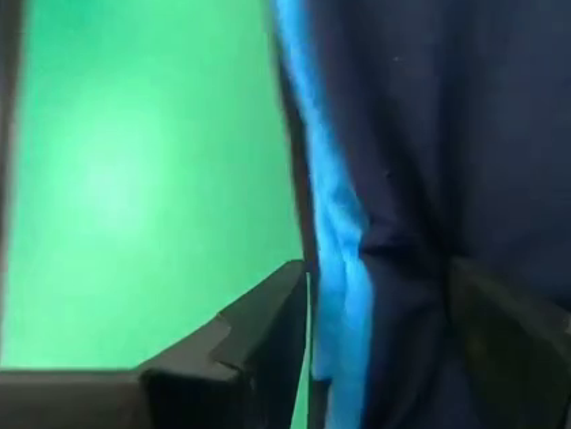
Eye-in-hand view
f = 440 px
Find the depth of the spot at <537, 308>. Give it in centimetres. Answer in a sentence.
The spot at <537, 308> is at a depth of 7.2 cm.

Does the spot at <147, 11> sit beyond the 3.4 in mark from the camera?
Yes

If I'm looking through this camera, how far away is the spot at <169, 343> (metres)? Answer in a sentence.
Measured from the camera, the spot at <169, 343> is 0.201 m away.

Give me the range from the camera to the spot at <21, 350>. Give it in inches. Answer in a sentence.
From where the picture was taken, the spot at <21, 350> is about 9.1 in away.

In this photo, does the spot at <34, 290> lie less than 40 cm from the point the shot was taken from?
Yes

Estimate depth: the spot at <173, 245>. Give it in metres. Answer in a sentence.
Seen from the camera, the spot at <173, 245> lies at a depth of 0.199 m.

